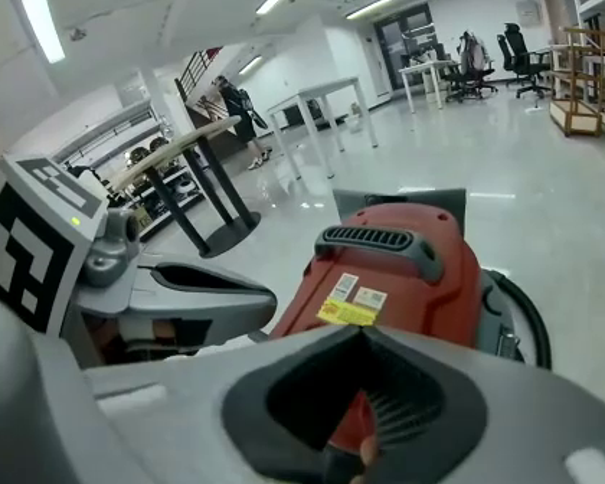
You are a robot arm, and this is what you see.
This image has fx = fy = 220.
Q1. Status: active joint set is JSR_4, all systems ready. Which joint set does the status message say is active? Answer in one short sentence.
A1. The active joint set is JSR_4.

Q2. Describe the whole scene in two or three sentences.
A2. A grey gripper is in the foreground, close to a red and grey machine with a vented handle and a yellow label. Behind it is a bright room with a shiny pale floor, a round table, white tables and black office chairs. A person in dark clothes stands in the background on the left.

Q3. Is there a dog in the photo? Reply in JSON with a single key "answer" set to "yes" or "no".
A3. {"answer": "no"}

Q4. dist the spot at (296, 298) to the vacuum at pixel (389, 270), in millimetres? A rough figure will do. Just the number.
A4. 107

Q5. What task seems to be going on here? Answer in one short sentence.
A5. The gripper seems to be reaching for or handling a red machine that looks like a vacuum cleaner.

